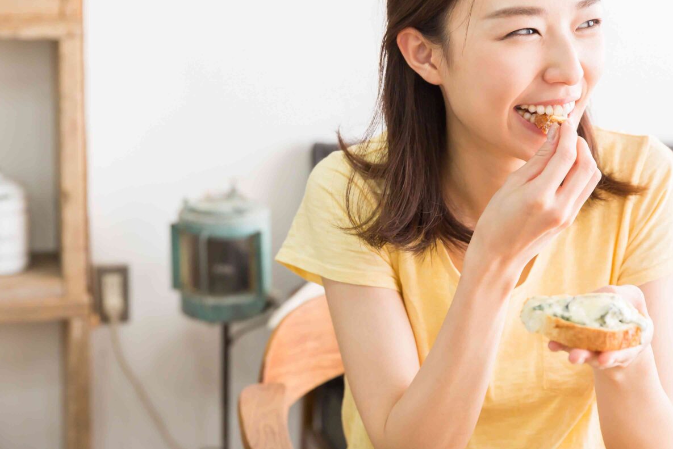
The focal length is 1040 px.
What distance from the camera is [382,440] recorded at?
49.6 inches

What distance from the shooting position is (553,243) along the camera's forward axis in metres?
1.44

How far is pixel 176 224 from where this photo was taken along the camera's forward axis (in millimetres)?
2518

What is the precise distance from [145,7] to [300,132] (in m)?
0.49

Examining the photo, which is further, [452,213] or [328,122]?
[328,122]

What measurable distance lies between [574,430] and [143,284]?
1.50m

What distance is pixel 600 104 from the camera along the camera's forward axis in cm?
283

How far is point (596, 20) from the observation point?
1281 millimetres

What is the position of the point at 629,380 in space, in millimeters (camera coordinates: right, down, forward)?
(348, 185, 1214)

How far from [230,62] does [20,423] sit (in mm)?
1095

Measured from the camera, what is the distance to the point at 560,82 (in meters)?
1.24

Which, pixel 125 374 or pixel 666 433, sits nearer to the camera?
pixel 666 433

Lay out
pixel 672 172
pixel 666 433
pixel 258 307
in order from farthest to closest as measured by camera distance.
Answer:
pixel 258 307, pixel 672 172, pixel 666 433

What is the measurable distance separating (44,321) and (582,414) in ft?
5.46

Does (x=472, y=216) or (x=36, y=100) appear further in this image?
(x=36, y=100)

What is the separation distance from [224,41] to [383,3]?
49cm

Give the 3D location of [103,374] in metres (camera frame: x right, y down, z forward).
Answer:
(-0.62, 0.40, 2.75)

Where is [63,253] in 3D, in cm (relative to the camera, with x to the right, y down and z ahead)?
(-63, 7, 240)

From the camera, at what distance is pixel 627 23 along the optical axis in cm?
281

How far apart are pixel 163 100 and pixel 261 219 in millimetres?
417

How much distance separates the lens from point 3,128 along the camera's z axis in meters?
2.60

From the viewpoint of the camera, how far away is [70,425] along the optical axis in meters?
2.50

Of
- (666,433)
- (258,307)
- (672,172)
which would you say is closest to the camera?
(666,433)
